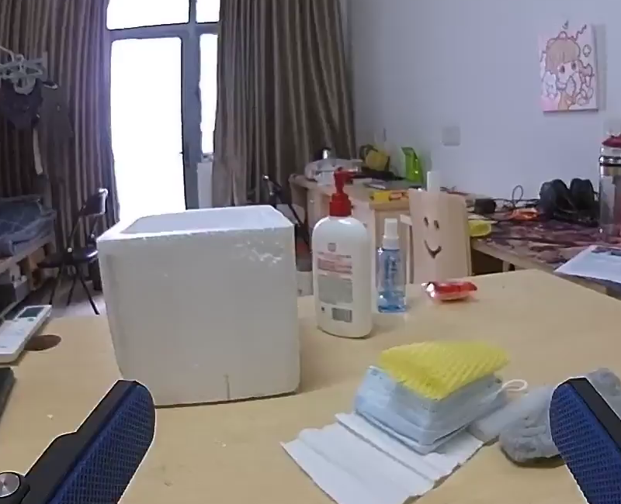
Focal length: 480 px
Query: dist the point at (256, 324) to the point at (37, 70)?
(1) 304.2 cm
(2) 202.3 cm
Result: (1) 304.2 cm
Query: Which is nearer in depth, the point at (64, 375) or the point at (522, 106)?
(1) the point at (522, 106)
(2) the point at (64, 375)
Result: (2) the point at (64, 375)
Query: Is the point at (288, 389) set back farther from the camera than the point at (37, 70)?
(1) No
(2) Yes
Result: (1) No
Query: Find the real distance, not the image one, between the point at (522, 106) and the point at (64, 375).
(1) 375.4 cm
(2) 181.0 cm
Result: (2) 181.0 cm
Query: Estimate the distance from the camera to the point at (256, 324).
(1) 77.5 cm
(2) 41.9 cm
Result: (2) 41.9 cm
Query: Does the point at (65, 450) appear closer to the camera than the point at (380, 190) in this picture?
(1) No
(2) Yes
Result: (2) Yes
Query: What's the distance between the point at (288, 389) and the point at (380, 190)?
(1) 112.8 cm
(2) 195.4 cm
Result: (2) 195.4 cm
